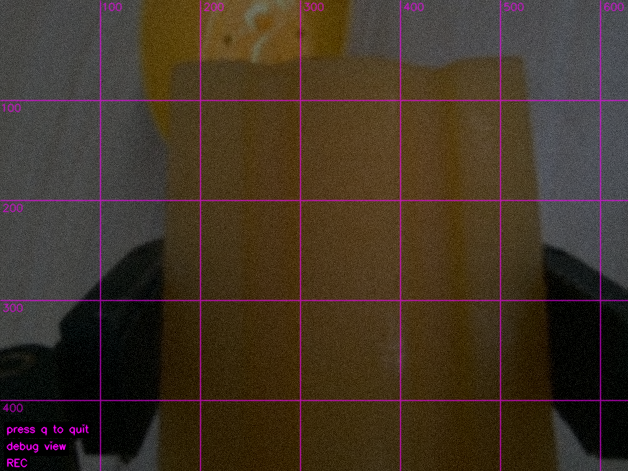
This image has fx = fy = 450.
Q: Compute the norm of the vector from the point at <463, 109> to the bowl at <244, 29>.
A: 14.9 cm
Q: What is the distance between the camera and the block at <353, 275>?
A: 7.6 cm
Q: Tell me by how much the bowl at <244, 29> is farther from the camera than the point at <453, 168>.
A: 11.9 cm
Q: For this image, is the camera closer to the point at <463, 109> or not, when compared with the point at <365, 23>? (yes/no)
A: yes
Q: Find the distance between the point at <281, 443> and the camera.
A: 7.3 cm
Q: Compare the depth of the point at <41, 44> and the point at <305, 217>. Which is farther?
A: the point at <41, 44>
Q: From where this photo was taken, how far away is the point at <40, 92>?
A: 22.2 cm
